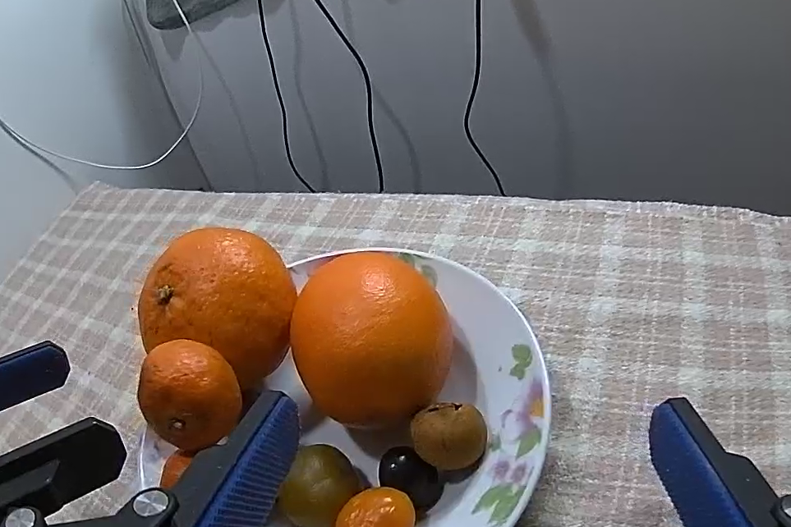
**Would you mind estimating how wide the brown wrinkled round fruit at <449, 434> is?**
Best guess: 27 mm.

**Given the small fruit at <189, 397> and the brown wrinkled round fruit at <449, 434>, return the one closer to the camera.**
The nearer one is the small fruit.

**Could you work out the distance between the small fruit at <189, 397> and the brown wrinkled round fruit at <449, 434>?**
I'd say 90 mm.

